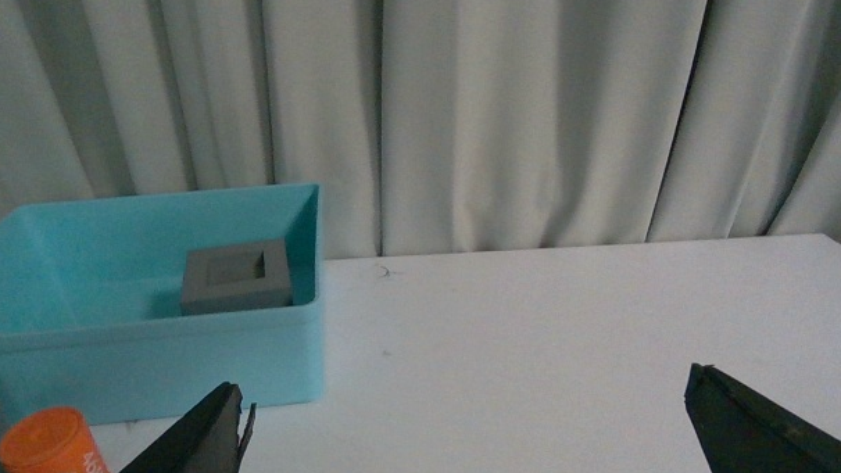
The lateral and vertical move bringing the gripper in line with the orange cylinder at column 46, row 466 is 214 mm left and 194 mm down.
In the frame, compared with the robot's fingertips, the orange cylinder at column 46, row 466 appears lower.
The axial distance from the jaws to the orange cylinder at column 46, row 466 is 141 mm.
